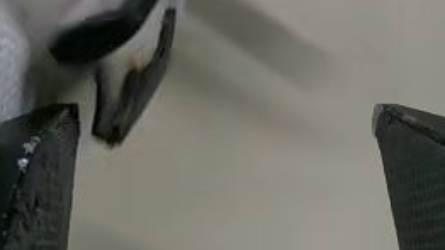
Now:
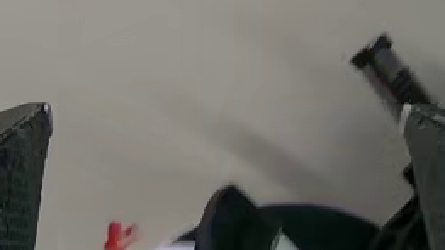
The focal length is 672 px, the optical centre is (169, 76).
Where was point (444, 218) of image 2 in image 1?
on the gripper
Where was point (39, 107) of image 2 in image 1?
on the gripper
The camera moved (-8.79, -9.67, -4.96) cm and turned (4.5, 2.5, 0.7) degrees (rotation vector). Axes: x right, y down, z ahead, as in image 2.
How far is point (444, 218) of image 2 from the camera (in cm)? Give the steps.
In image 1: it moves with the camera, so can't triangulate
Estimated depth ~ 9.0 cm
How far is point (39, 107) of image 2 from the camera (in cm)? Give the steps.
In image 1: it moves with the camera, so can't triangulate
Estimated depth ~ 9.9 cm
